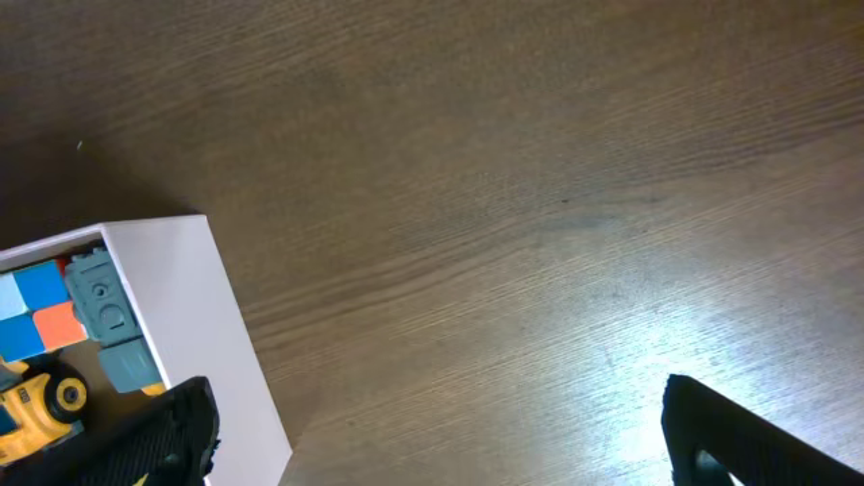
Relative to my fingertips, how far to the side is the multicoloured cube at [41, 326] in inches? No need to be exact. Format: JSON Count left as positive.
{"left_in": 9}
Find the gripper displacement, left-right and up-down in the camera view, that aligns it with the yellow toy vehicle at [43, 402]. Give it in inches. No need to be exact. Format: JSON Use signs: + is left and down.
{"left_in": 10, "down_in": 5}
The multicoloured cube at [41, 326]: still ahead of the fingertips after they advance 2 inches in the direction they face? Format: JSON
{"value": true}
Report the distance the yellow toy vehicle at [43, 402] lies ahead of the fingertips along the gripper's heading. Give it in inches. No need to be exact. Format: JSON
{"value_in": 5}
